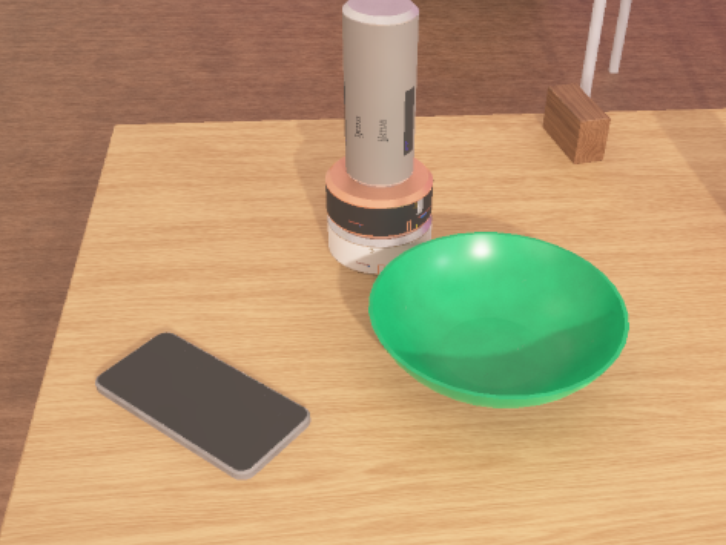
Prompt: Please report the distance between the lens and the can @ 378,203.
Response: 66.1 centimetres

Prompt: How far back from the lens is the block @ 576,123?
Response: 82.3 centimetres

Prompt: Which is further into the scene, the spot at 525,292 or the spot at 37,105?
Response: the spot at 37,105

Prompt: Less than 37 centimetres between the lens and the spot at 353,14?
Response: no

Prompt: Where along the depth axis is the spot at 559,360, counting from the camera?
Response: 61.4 centimetres

